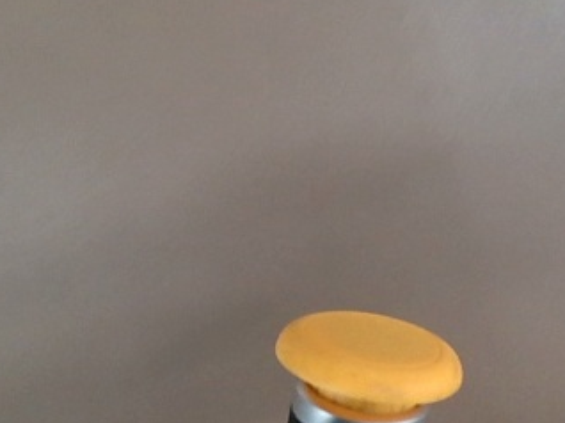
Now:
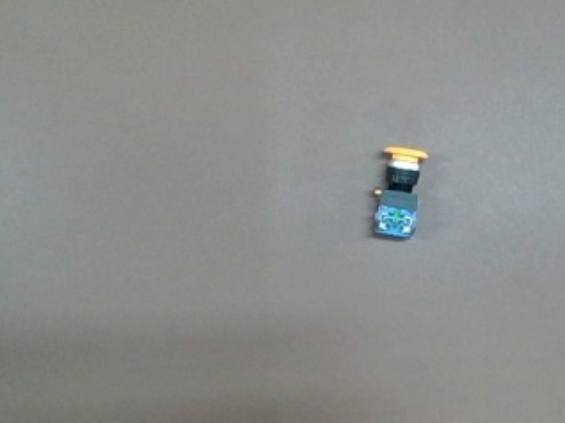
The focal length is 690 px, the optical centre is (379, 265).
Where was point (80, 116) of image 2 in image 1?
[126, 147]
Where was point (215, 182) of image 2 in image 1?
[358, 180]
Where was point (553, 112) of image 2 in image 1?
out of view
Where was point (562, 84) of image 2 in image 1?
out of view
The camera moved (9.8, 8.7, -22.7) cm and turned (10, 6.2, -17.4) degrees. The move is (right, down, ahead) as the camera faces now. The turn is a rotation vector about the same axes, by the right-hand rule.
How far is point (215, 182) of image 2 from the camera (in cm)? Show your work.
In image 1: (358, 180)
Lens distortion: small
With the camera's turn undone = (358, 180) rotated by (-10, -6.2, 17.4) degrees = (292, 285)
Disparity in y = 285 - 182 = 103 px
Pixels from centre = 285 - 265 = 20 px
Depth = (focal length × move down - pixels from centre × move ahead) / disparity = (690 × 8.7 - 20 × (-22.7)) / 103 = (6003 - (-454)) / 103 = 6457 / 103 = 62.7 cm
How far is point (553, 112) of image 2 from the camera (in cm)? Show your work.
In image 1: out of view, so can't triangulate
Depth by eye ≈ 61.7 cm
